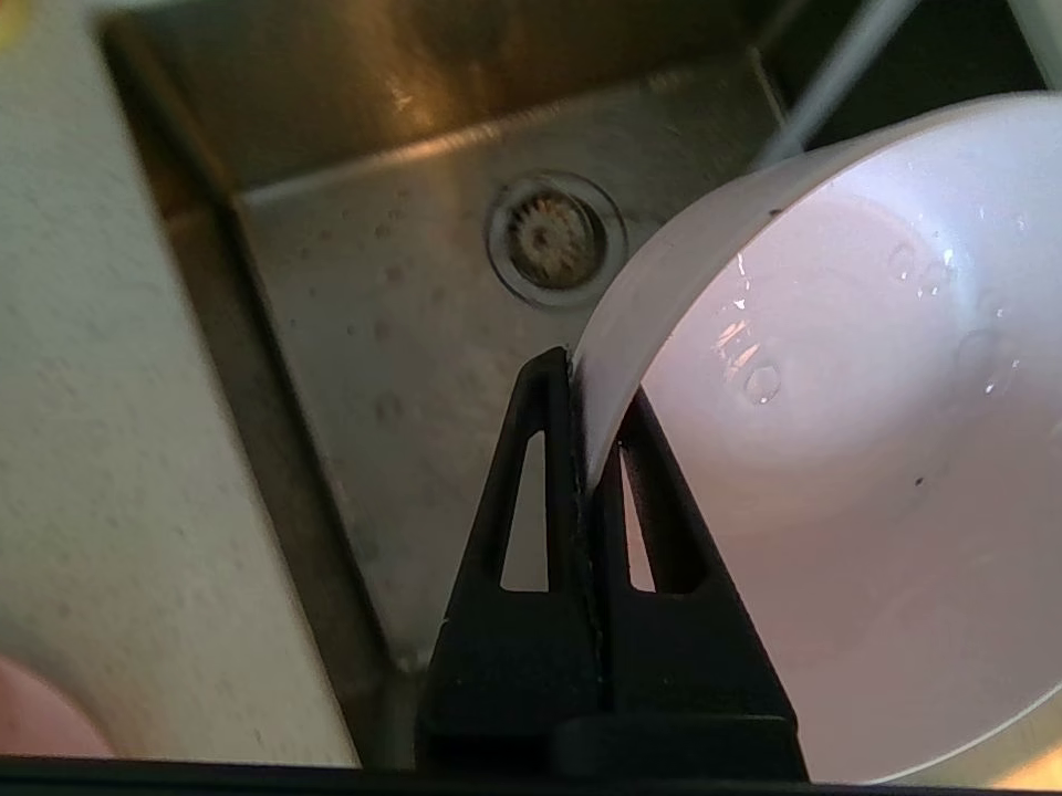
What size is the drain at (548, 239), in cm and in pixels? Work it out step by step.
Actual size ≈ 11.5 cm
Opposite edges: (487, 239), (625, 239)
Size in pixels = 625 − 487 = 138 px
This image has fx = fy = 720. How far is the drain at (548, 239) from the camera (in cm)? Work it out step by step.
Depth = focal length × actual size / size in pixels = 720 × 11.5 / 138 = 60.0 cm
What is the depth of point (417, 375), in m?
0.550
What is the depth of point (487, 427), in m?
0.555
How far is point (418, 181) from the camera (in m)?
0.566
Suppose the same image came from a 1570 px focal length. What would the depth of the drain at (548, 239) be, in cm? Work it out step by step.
Depth = focal length × actual size / size in pixels = 1570 × 11.5 / 138 = 130.8 cm
